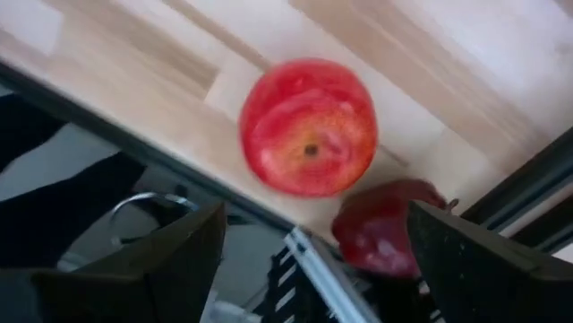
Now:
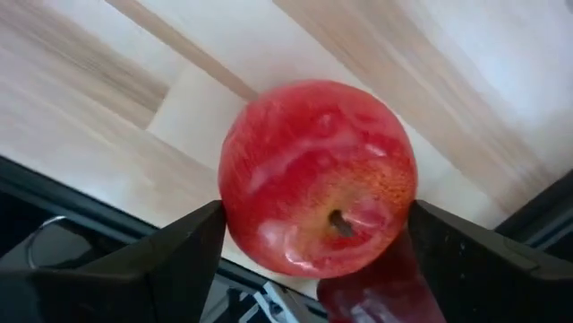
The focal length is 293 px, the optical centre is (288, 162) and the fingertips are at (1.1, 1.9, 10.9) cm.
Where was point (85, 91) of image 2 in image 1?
[163, 75]
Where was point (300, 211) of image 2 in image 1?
[284, 142]
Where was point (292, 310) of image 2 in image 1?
[317, 251]
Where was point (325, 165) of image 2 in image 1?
[298, 112]
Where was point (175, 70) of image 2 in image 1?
[223, 57]
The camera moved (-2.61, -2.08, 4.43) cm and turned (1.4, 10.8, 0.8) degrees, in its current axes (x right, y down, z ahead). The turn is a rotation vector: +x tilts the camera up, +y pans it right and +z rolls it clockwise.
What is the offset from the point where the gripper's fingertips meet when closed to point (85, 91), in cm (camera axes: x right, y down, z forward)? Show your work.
In image 1: (163, 75)
Lens distortion: small
With the camera's turn undone = (163, 75) rotated by (-1.4, -10.8, -0.8) degrees = (91, 76)
Disparity in y = 76 - 91 = -15 px
Pixels from centre = 76 - 162 = -86 px
Depth = (focal length * move down - pixels from centre * move ahead) / disparity = (293 * (-2.08) - (-86) * 4.43) / (-15) = (-609.44 - (-380.98)) / (-15) = -228.46 / (-15) = 15.2 cm
Right of the camera ~ -10.7 cm
Down from the camera ~ -3.7 cm
Offset = (right, down, depth) - fingertips = (-10.7, -3.7, 15.2) - (1.1, 1.9, 10.9) = (-11.8, -5.6, 4.3) cm
Would the fingertips close on that exact spot? no
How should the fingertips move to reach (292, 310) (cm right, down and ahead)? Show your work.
In image 1: (317, 251)
Lens distortion: small
With the camera's turn undone = (317, 251) rotated by (-1.4, -10.8, -0.8) degrees = (263, 259)
Disparity in y = 259 - 310 = -51 px
Pixels from centre = 259 - 162 = 97 px
Depth = (focal length * move down - pixels from centre * move ahead) / disparity = (293 * (-2.08) - 97 * 4.43) / (-51) = (-609.44 - 429.71) / (-51) = -1039.15 / (-51) = 20.4 cm
Right of the camera = (x - centre x) * depth / focal length = (292 - 288) * 20.4 / 293 = 0.3 cm
Down from the camera = (y - centre y) * depth / focal length = (310 - 162) * 20.4 / 293 = 10.3 cm
Offset = (right, down, depth) - fingertips = (0.3, 10.3, 20.4) - (1.1, 1.9, 10.9) = (-0.8, 8.4, 9.5) cm
Would the fingertips close on that exact spot? no
